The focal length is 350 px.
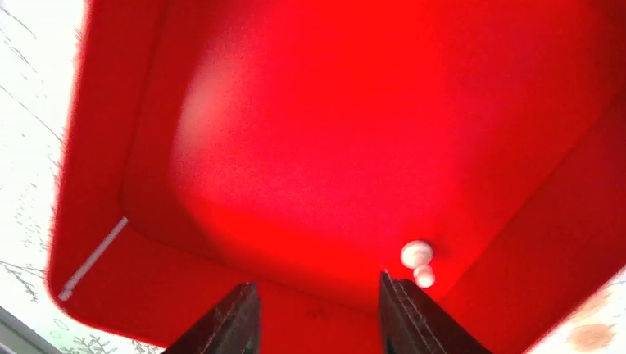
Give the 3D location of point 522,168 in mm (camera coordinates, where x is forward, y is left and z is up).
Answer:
(162, -98, 4)

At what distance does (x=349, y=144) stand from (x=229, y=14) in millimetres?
72

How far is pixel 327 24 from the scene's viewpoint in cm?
13.5

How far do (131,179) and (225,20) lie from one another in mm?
87

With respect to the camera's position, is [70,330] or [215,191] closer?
[215,191]

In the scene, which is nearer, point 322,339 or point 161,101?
point 161,101

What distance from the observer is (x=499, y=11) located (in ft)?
0.430

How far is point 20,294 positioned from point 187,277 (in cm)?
11.7

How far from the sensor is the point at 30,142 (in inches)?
6.43

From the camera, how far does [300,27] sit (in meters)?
0.136

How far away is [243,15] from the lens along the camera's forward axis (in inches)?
5.27

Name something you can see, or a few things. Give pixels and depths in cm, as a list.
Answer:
- tray floor (365, 123): 15.4 cm

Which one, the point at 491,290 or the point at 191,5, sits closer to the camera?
the point at 191,5

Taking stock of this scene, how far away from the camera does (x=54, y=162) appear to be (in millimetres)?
168

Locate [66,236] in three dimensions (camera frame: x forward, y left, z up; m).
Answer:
(0.127, 0.089, -0.021)

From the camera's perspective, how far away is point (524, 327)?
0.472ft

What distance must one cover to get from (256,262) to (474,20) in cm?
15.3

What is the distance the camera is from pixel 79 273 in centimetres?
14.7
